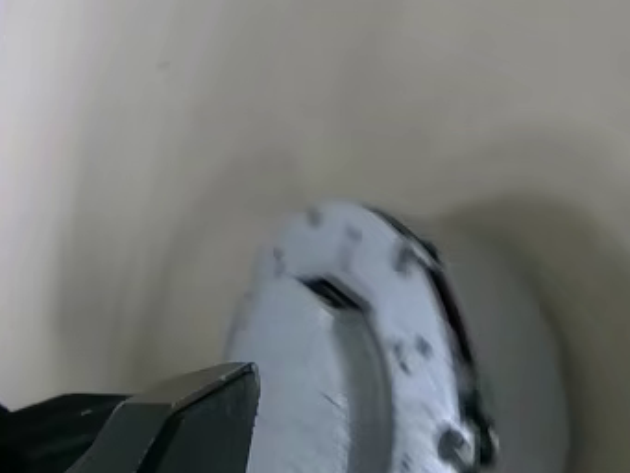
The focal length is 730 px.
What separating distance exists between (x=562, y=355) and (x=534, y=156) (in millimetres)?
40

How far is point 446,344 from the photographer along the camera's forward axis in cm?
11.4

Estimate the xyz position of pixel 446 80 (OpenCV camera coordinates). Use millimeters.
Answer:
(31, -36, 170)

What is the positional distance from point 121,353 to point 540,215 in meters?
0.23

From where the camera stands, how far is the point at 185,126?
28.8 cm

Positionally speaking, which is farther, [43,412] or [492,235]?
[43,412]

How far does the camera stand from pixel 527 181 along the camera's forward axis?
144mm

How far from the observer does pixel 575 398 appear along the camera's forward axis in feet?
0.43

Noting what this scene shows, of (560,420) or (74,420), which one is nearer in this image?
(560,420)

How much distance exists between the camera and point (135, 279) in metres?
0.31

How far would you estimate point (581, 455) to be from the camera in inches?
4.99

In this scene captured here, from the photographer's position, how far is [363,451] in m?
0.12

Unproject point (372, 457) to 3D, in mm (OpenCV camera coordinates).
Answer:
(10, 38, 122)

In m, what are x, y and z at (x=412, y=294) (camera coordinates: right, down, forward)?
(0.017, 0.010, 0.122)

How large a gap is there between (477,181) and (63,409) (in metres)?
0.13

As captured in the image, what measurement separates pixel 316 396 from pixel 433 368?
0.03 meters

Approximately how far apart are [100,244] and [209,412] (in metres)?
0.28

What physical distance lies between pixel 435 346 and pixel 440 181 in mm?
59

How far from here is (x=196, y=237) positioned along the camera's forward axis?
0.27 meters

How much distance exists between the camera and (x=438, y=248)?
0.13 meters
